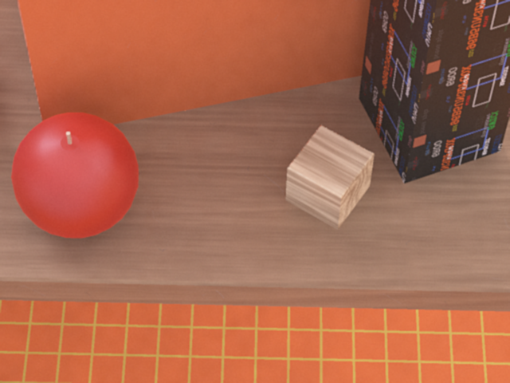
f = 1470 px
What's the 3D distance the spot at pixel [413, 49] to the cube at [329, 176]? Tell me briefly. Around 105 mm.
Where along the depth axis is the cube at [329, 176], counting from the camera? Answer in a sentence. That's 931 mm.
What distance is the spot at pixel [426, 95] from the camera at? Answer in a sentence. It's roughly 894 mm from the lens.
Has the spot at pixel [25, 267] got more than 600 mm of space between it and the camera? Yes.
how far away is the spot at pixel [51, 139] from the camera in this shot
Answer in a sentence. Its depth is about 906 mm.
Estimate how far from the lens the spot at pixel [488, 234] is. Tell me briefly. Close to 956 mm.
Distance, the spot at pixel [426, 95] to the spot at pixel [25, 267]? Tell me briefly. Close to 277 mm.
